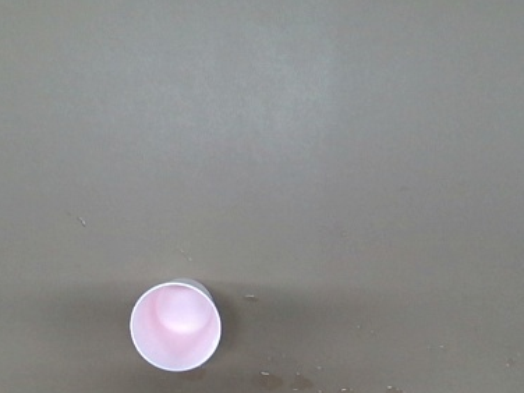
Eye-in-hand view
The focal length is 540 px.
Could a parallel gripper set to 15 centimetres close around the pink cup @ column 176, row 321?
yes
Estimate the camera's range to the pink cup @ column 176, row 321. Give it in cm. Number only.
52.5
